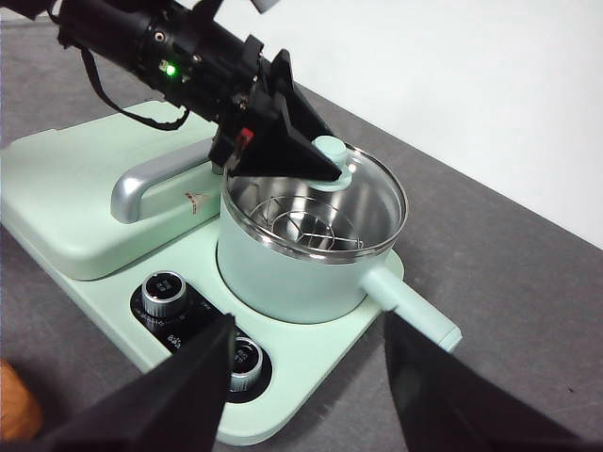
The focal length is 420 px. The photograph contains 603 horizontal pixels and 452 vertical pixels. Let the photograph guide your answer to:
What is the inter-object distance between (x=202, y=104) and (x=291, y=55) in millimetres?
589

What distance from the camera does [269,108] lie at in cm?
28.9

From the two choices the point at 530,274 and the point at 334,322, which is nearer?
the point at 334,322

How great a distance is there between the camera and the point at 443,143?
2.351 ft

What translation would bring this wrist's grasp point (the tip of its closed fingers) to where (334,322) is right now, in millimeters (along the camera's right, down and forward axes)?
(21, 56, 248)

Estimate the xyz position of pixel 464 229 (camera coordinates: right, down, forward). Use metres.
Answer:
(0.220, 0.007, 0.602)

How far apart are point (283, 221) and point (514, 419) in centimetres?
34.9

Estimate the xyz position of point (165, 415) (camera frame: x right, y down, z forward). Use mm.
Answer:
(-25, 34, 75)

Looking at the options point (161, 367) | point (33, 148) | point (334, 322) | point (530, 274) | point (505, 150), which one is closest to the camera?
point (161, 367)

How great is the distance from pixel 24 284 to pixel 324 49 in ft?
1.99

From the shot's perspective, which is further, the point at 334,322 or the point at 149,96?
the point at 149,96

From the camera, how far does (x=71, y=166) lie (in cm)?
39.5

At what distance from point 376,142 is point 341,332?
442 millimetres

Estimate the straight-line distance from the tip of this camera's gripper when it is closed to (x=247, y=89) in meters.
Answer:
0.21

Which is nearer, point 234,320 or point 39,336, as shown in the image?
point 234,320

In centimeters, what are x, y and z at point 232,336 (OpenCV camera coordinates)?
(-2.1, 3.1, 11.6)

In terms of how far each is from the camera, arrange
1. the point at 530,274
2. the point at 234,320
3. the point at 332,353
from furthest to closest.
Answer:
the point at 530,274 > the point at 332,353 > the point at 234,320

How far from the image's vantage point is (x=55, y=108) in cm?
60.2

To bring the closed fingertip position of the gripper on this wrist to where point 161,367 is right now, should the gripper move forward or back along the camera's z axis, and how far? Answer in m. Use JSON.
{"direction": "back", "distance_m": 0.034}

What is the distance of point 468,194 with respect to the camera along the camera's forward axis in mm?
671

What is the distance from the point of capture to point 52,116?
23.13 inches

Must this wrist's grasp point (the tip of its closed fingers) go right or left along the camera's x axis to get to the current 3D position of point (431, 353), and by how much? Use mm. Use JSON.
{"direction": "right", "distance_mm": 26}

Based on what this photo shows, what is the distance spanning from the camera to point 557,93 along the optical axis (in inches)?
23.29

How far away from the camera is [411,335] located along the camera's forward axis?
10.4 centimetres

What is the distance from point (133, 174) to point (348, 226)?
7.73 inches

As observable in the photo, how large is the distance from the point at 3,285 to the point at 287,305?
26.5 centimetres

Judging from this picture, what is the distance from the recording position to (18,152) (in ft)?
1.29
